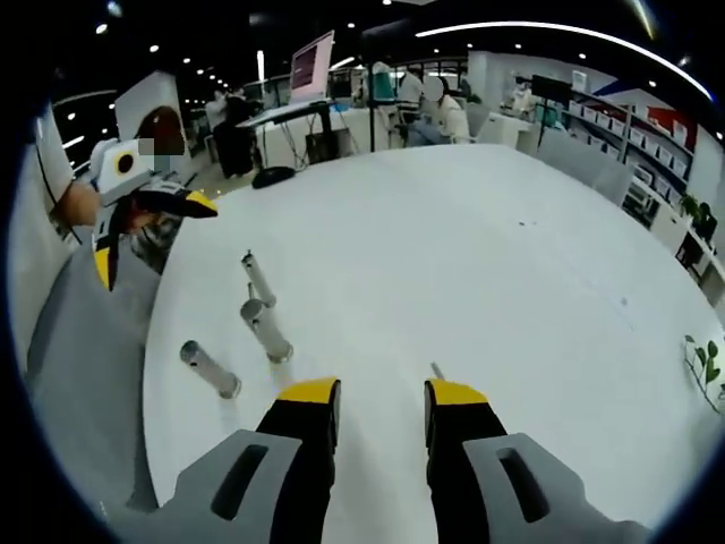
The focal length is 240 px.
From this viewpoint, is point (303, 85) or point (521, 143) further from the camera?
point (521, 143)

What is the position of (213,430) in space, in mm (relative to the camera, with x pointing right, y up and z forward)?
(-136, -131, 138)

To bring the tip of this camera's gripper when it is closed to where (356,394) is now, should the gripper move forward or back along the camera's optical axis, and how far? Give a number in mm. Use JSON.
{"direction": "forward", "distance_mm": 46}

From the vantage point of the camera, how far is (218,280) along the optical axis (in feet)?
0.895

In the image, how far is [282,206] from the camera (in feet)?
1.344

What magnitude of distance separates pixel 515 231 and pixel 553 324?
0.178m

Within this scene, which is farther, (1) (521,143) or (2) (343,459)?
(1) (521,143)

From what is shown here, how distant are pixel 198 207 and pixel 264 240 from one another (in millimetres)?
130

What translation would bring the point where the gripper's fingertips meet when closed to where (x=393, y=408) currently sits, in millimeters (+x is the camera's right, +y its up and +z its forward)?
(11, -38, 36)

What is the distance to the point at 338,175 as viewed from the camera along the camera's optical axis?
1.680ft

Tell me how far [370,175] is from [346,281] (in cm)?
33.3

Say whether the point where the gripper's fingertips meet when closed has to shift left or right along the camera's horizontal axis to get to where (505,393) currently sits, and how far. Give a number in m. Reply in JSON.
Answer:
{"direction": "right", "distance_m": 0.104}

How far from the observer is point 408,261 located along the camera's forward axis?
28.2 cm

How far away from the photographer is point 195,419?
0.463 ft

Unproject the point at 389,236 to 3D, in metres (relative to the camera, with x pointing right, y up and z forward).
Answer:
(0.020, 0.054, 0.322)

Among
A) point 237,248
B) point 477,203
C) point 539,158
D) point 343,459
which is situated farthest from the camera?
point 539,158

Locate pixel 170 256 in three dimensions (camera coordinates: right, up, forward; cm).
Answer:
(-37.8, 3.6, 32.6)

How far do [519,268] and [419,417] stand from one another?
0.726 ft

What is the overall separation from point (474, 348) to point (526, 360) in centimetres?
5.4

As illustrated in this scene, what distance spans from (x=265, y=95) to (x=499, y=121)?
167.46 inches

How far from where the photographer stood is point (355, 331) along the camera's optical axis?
215mm

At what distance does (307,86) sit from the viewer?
587mm

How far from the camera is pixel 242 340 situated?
207 millimetres

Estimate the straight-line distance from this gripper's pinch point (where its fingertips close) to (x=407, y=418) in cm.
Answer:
5.6

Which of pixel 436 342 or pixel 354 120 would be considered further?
pixel 354 120

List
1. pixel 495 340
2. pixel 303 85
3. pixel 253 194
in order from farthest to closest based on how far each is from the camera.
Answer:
1. pixel 303 85
2. pixel 253 194
3. pixel 495 340

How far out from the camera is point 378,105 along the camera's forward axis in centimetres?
152.2
